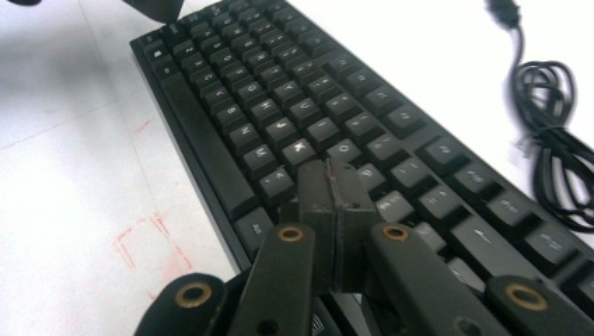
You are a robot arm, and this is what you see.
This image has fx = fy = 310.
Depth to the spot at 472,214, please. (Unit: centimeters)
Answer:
13.3 cm
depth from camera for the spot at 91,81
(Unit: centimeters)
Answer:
24.4 cm
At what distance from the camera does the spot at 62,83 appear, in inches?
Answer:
9.7 in
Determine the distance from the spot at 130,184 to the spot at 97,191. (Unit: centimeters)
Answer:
2.1 cm
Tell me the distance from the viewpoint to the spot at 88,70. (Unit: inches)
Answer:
9.9 in
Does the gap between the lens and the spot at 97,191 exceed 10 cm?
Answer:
Yes
